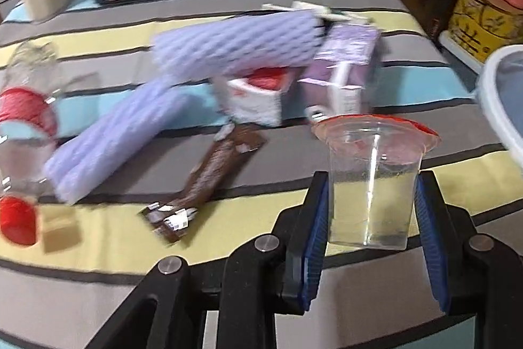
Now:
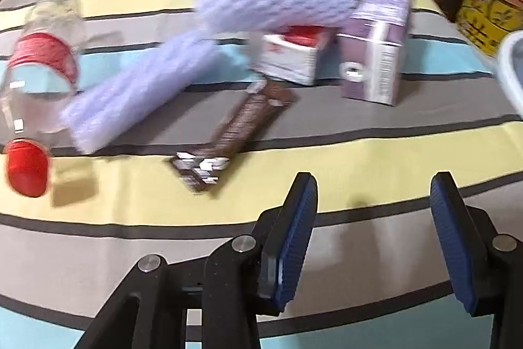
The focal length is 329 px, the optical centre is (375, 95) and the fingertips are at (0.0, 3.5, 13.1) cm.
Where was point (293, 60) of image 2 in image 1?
[258, 103]
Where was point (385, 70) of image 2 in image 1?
[350, 112]
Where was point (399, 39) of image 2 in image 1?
[362, 80]
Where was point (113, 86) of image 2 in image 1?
[88, 139]
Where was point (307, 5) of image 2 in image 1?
[267, 48]
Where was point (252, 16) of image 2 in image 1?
[212, 64]
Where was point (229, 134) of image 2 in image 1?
[198, 183]
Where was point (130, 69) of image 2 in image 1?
[103, 121]
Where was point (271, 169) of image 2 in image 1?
[239, 216]
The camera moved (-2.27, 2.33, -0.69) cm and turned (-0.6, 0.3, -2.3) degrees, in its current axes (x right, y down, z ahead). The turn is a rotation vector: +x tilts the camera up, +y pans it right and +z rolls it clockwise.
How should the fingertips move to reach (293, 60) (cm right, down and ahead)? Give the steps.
Same point in image 1: (258, 103)
Lens distortion: too large to triangulate
Estimated depth ≈ 21.1 cm
Right of the camera ≈ -5.4 cm
Down from the camera ≈ -2.3 cm
From the fingertips = (right, down, depth) − fingertips = (-5.4, -2.3, 21.1) − (0.0, 3.5, 13.1) = (-5.4, -5.8, 8.0) cm
Between the fingers? no
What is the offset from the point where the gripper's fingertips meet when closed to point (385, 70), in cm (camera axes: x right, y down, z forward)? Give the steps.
Same point in image 1: (350, 112)
Lens distortion: small
With the camera's turn undone = (350, 112) rotated by (0.6, -0.3, 2.3) degrees = (348, 108)
Disparity in y = 108 − 70 = 38 px
Pixels from centre = 108 − 95 = 13 px
Depth = (focal length × move down − pixels from centre × move ahead) ÷ disparity = (329 × 2.33 − 13 × (-0.69)) ÷ 38 = (766.57 − (-8.97)) ÷ 38 = 775.54 ÷ 38 = 20.4 cm
Right of the camera = (x − centre x) × depth ÷ focal length = (385 − 375) × 20.4 ÷ 329 = 0.6 cm
Down from the camera = (y − centre y) × depth ÷ focal length = (70 − 95) × 20.4 ÷ 329 = -1.6 cm
From the fingertips = (right, down, depth) − fingertips = (0.6, -1.6, 20.4) − (0.0, 3.5, 13.1) = (0.6, -5.1, 7.3) cm
Between the fingers? no
